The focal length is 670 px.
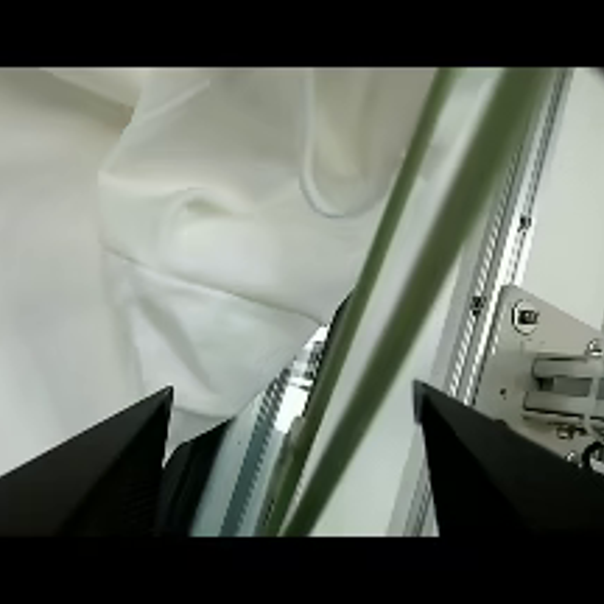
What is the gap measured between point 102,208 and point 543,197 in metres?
0.26

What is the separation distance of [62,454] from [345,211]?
0.25 m

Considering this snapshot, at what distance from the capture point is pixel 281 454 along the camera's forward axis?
1.072 feet

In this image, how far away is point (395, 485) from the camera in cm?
35.9

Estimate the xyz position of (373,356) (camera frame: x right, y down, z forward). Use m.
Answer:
(0.037, 0.029, 0.353)

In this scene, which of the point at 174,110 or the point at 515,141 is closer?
the point at 174,110

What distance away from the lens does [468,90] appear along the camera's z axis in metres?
0.38

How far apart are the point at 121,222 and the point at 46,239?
3.1cm

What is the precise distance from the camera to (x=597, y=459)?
1.295ft

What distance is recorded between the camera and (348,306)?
34.5 cm

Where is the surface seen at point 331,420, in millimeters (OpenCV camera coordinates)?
(15, 60, 340)

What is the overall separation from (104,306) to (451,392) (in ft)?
0.63

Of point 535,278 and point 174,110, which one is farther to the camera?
point 535,278

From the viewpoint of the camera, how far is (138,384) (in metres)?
0.29

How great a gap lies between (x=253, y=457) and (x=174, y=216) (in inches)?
4.74

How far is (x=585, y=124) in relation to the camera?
425 millimetres

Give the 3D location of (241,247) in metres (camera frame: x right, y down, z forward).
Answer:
(-0.026, -0.024, 0.294)

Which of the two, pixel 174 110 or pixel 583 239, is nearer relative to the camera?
pixel 174 110

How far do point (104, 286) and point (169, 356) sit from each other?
1.57 inches

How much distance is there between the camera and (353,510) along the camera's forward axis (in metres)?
0.35

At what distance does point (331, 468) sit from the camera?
340 millimetres
